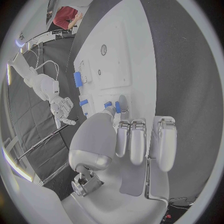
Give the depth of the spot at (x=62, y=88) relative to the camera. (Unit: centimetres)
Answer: It's roughly 77.3 cm from the lens.
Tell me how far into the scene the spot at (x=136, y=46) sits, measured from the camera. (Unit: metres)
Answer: 0.093 m or so.
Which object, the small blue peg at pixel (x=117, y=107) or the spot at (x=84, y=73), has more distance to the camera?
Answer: The spot at (x=84, y=73) sits farther back.
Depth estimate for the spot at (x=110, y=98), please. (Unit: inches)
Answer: Roughly 6.9 in from the viewpoint.
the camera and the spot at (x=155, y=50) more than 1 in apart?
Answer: yes
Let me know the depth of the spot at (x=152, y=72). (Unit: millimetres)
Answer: Looks like 93 mm.
